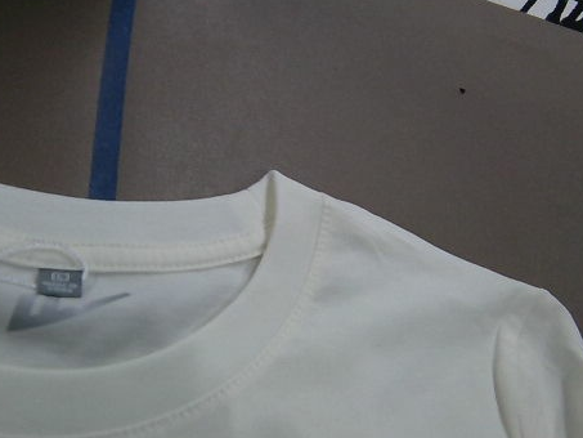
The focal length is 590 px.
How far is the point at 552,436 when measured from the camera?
26.0cm

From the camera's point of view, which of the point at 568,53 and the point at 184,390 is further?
the point at 568,53

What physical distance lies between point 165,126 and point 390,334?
12.5 centimetres

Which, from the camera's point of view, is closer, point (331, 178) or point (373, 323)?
point (373, 323)

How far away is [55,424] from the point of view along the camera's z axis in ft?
0.584

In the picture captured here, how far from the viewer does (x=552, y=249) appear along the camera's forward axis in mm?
310

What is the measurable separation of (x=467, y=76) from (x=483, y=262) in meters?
0.114

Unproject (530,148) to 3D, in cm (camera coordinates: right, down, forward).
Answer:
(13.1, -3.9, 33.7)

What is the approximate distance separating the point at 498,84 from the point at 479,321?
152 mm

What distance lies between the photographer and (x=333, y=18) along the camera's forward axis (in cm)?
31.3

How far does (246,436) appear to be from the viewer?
0.664 ft

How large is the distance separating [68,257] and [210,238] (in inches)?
2.09

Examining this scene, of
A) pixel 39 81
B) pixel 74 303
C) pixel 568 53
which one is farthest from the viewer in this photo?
pixel 568 53

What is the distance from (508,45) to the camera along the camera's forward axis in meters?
0.371

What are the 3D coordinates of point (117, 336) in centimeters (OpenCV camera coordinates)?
(-5.8, 4.0, 19.7)

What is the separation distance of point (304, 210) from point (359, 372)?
68mm

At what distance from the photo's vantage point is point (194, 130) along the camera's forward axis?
0.810 ft

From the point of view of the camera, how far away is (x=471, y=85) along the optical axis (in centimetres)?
33.9

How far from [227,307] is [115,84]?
0.102 m

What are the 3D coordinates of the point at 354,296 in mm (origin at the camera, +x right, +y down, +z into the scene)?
(25, 32, 244)

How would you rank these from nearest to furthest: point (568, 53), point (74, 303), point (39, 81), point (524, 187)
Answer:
point (74, 303), point (39, 81), point (524, 187), point (568, 53)

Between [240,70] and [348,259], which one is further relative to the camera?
[240,70]

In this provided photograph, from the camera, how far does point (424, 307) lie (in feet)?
0.846
